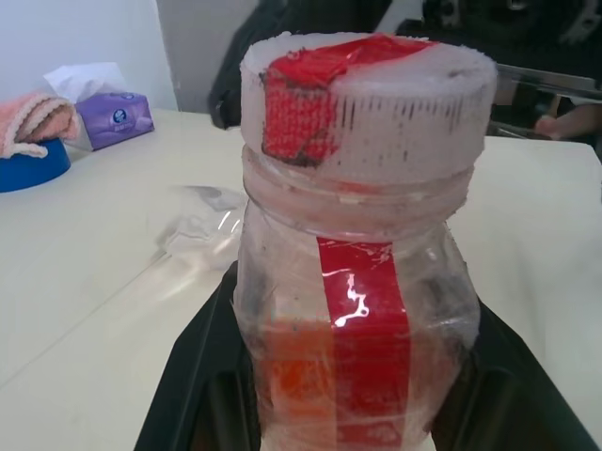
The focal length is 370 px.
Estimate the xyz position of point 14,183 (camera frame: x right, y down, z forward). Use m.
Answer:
(-0.368, -0.058, 0.474)

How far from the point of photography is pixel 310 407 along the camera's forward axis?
62mm

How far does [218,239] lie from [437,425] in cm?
24.7

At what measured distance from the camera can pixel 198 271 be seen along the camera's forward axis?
12.28 inches

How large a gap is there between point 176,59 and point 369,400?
2.972 ft

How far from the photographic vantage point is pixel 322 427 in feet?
0.21

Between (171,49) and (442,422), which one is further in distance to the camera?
(171,49)

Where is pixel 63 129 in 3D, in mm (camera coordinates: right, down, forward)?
(-335, -142, 522)

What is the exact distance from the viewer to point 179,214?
0.30 meters

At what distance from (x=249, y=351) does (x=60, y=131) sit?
58.4 cm

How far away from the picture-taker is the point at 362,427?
0.205 ft

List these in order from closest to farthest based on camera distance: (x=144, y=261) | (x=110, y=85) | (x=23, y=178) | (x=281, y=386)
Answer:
(x=281, y=386), (x=144, y=261), (x=23, y=178), (x=110, y=85)

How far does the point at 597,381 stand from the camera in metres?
0.20

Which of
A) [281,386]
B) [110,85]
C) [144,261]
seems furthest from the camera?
[110,85]

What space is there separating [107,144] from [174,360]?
645 mm

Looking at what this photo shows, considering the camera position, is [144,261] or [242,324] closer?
[242,324]

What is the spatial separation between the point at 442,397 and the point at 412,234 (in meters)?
0.03

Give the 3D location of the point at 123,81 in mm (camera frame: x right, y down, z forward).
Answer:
(-312, -263, 653)

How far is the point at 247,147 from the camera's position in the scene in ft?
0.20

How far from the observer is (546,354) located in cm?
22.1

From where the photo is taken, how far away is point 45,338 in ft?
0.84

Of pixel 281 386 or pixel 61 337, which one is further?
pixel 61 337

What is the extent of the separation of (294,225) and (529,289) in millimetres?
272
